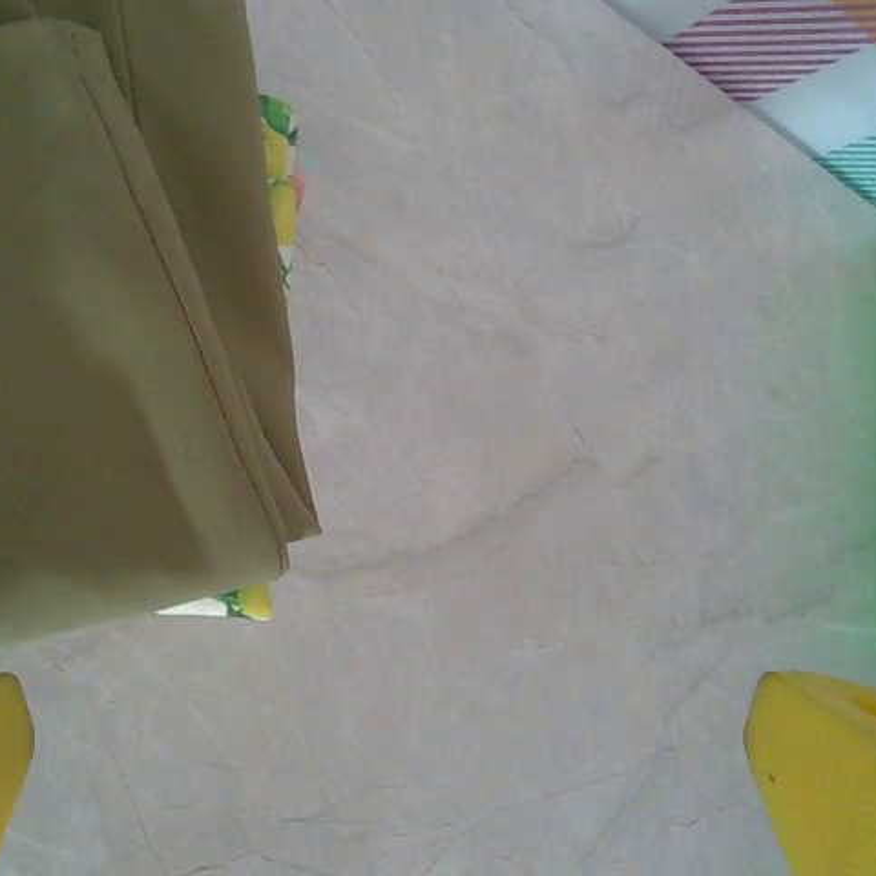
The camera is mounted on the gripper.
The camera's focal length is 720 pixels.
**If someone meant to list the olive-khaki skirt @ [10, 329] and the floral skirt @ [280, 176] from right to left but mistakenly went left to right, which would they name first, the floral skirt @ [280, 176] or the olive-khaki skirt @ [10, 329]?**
The olive-khaki skirt

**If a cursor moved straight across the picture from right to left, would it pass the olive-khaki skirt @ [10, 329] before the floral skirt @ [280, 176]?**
No

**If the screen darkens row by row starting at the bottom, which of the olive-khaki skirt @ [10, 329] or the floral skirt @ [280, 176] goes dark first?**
The olive-khaki skirt

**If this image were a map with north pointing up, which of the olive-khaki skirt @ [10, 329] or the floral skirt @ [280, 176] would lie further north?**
The floral skirt

